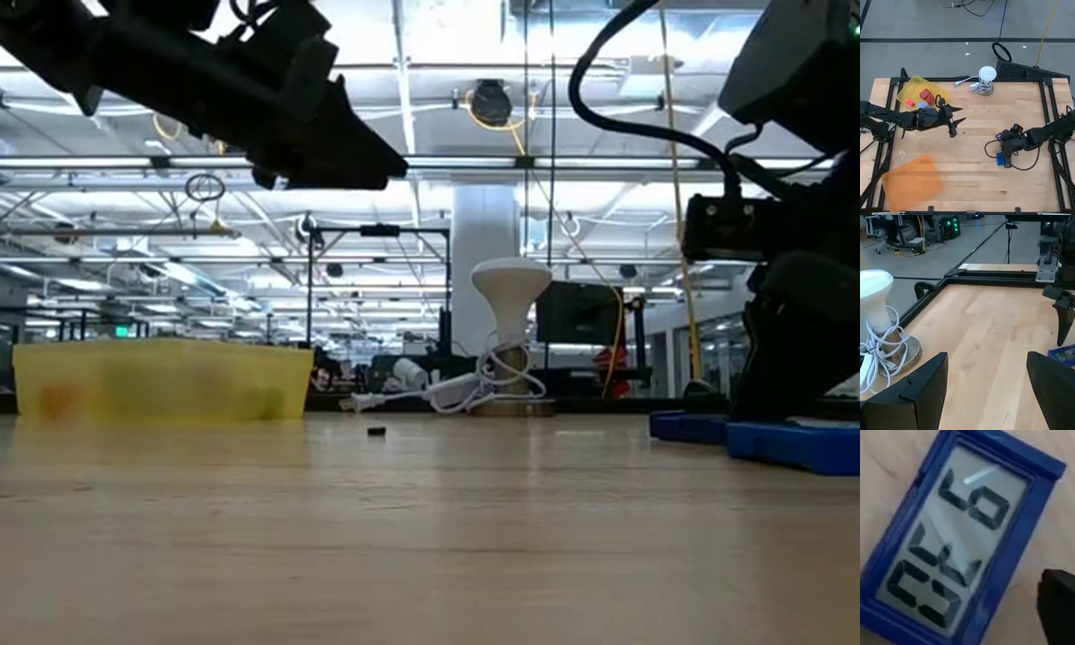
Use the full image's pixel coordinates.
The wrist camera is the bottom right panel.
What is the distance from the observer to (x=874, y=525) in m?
0.113

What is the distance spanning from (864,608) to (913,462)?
4.6 cm

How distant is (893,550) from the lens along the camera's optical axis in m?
0.102

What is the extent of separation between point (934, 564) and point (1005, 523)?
0.071 feet

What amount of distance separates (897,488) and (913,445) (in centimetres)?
1.4

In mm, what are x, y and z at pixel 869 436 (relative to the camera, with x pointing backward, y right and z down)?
(-116, -30, -30)

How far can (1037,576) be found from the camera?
122mm

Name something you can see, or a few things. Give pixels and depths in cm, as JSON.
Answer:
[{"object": "small blue digital clock", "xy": [959, 556], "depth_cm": 10.6}]

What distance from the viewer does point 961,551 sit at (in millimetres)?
106

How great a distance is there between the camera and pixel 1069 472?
12.8 centimetres

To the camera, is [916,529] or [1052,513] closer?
[916,529]

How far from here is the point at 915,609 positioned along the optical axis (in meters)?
0.102

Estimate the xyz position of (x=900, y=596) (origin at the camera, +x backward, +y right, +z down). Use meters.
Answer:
(-0.101, -0.017, 0.015)

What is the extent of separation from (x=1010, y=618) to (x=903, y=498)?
45mm

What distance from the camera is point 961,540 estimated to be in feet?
0.349

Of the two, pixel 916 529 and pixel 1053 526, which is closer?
pixel 916 529

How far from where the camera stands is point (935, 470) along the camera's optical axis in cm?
10.7

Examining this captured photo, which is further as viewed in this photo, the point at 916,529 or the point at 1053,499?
the point at 1053,499
